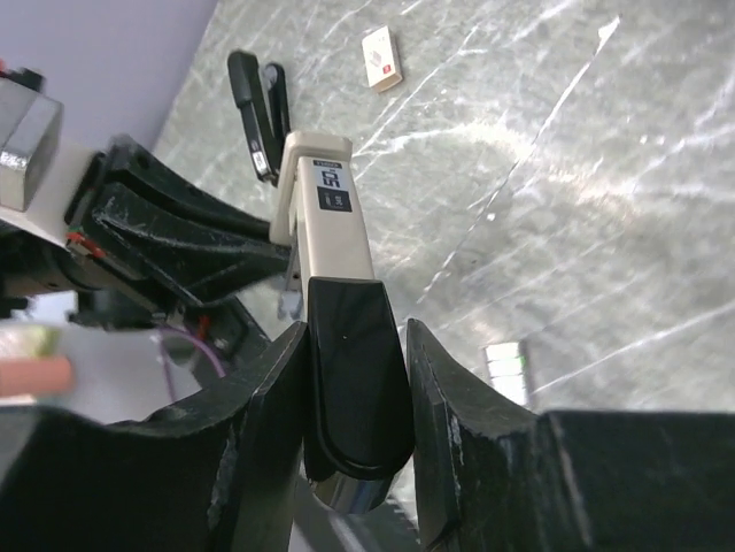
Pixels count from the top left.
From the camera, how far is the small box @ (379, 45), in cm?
approximately 43.8 cm
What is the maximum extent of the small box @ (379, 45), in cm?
approximately 5.8 cm
